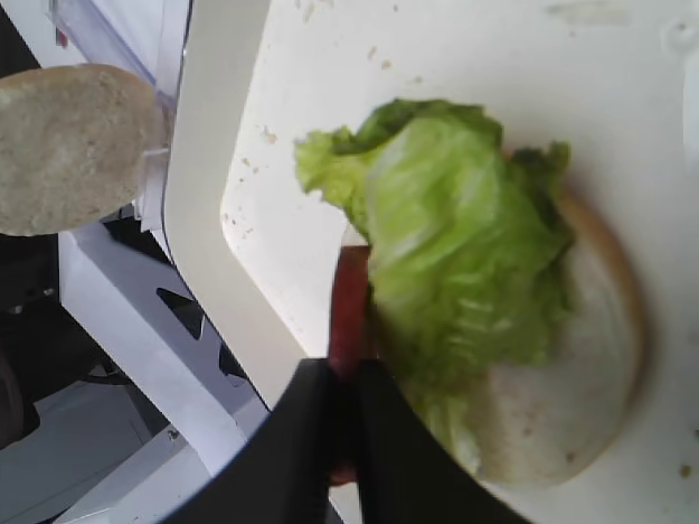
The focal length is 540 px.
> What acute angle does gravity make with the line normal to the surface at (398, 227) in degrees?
approx. 14 degrees
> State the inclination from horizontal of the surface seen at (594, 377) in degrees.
approx. 8 degrees
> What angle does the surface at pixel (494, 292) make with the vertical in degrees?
approx. 60 degrees
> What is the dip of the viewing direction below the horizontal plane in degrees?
approx. 38 degrees
